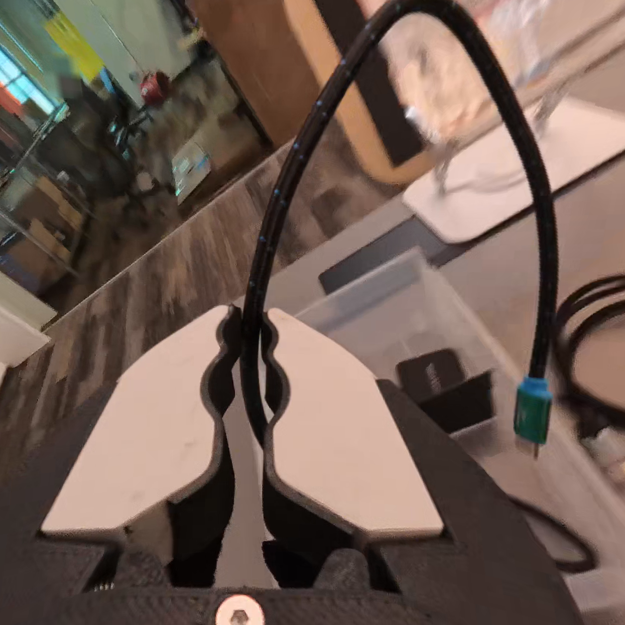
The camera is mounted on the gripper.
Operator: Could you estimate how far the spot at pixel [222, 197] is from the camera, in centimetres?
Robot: 284.0 centimetres
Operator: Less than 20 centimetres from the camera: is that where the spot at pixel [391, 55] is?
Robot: No
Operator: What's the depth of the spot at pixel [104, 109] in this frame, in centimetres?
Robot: 455.1 centimetres
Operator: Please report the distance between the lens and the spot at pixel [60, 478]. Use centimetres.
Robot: 6.4 centimetres
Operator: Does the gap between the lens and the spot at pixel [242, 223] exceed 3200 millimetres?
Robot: No
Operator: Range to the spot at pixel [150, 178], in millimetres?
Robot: 3320 millimetres
